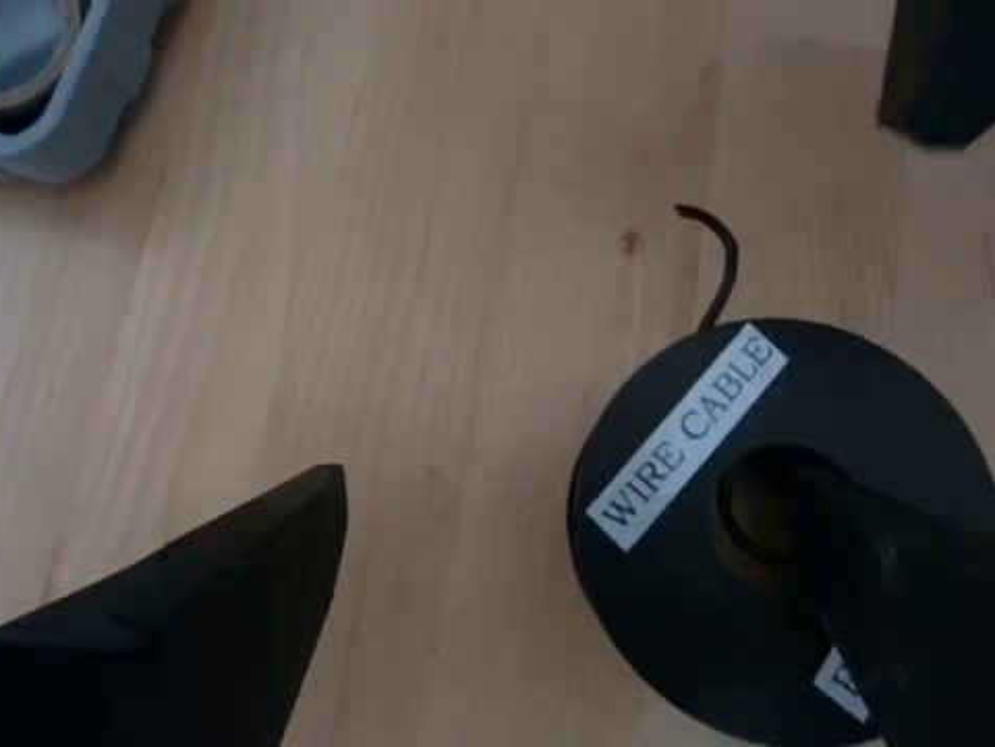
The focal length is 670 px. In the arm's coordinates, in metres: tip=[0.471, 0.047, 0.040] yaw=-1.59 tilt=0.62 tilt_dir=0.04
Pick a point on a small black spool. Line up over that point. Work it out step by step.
Small black spool: at (722, 642)
Where the gripper would land: (565, 497)
Error right in the picture ≈ 0.024 m
Error up in the picture ≈ -0.023 m
Picture right, in the arm's axes = (cos(yaw), sin(yaw)) = (cos(-1.59), sin(-1.59)) = (-0.019, -1.000)
Picture up, in the arm's axes = (-sin(yaw), cos(yaw)) = (1.000, -0.019)
Move = error right × picture right + error up × picture up = 0.024 × (-0.019, -1.000) + (-0.023) × (1.000, -0.019) = (-0.023, -0.024) m
Target = tip + move = (0.471, 0.047) + (-0.023, -0.024) = (0.448, 0.023) m
Distance to move = √((-0.023)² + (-0.024)²) = 0.033 m
Already lined up (within 0.02 m)? 0.033 ≥ 0.02, so no
